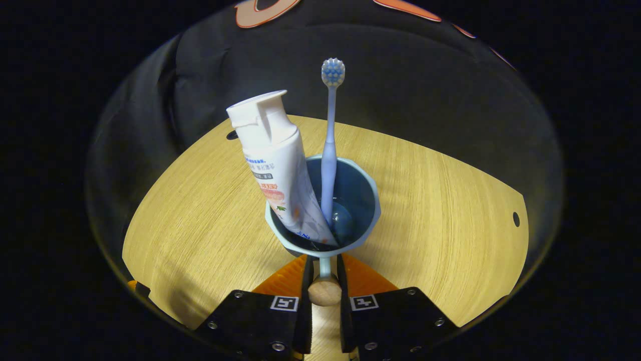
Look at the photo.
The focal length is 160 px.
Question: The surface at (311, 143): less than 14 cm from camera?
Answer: Nope.

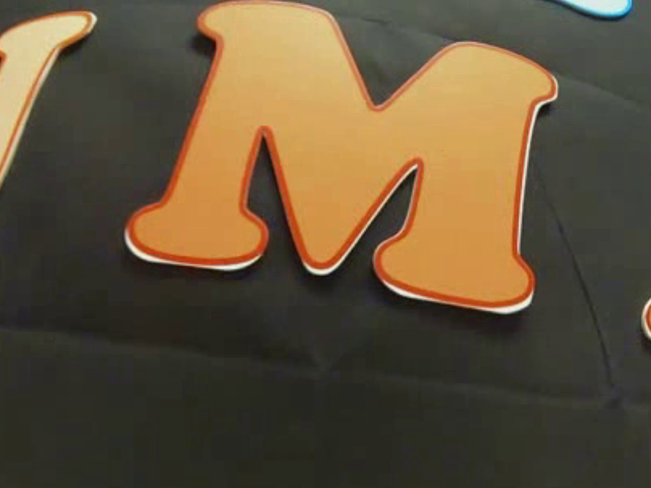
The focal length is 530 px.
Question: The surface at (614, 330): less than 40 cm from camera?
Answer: Nope.

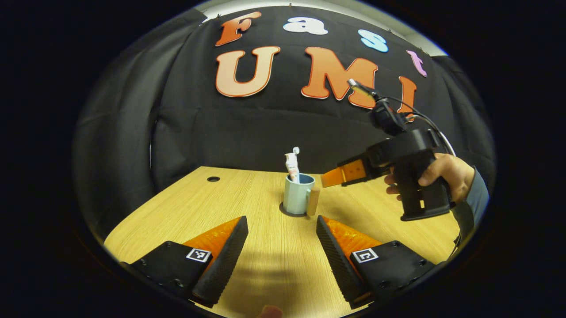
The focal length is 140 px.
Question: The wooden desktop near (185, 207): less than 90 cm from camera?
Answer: Yep.

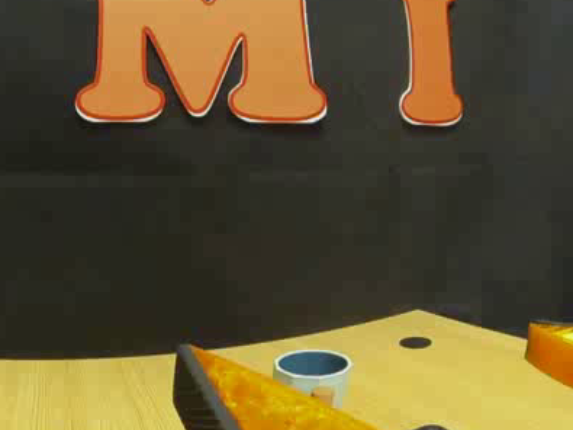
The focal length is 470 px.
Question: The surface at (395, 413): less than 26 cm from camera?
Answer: Nope.

